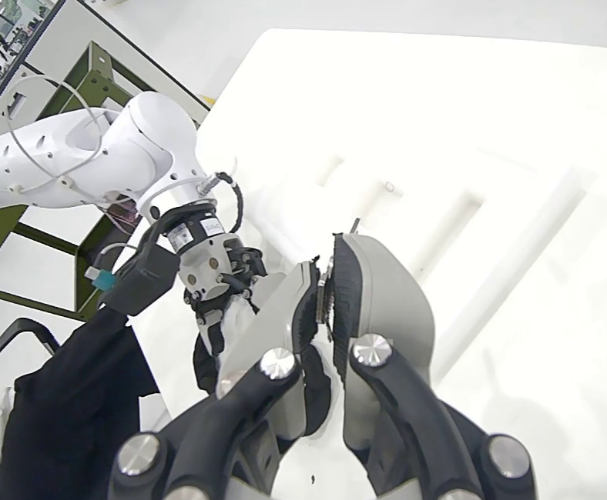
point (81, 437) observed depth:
667 millimetres.
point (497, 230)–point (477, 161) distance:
71 millimetres.
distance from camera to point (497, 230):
271 millimetres.
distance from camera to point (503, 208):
275 millimetres.
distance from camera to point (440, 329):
269 millimetres.
